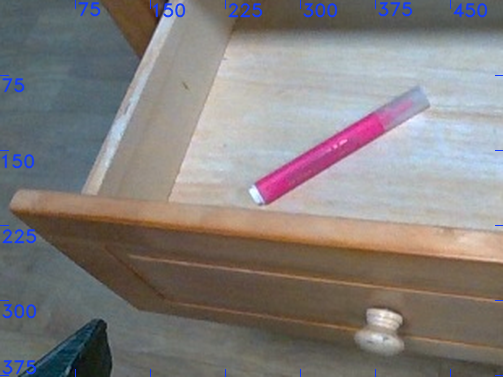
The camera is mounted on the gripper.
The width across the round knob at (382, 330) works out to 2.2 cm.
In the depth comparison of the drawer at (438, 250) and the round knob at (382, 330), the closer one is the drawer.
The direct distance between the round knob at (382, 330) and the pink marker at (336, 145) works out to 13.6 cm.
